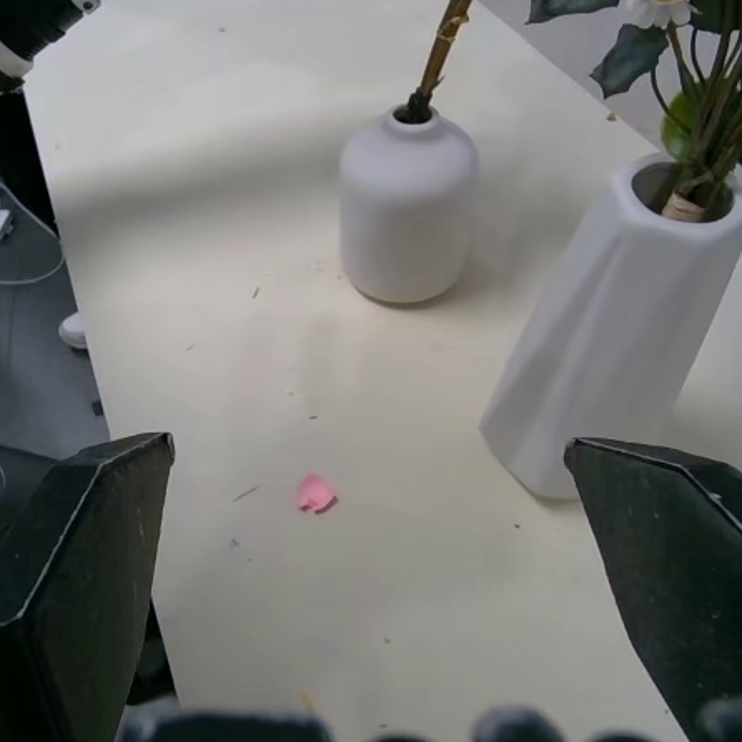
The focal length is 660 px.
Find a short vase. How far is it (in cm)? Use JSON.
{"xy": [410, 207], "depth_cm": 31.4}
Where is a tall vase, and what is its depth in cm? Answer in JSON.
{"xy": [616, 333], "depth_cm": 22.4}
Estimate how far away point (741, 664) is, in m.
0.066
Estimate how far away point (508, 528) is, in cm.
29.0
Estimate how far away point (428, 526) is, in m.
0.292
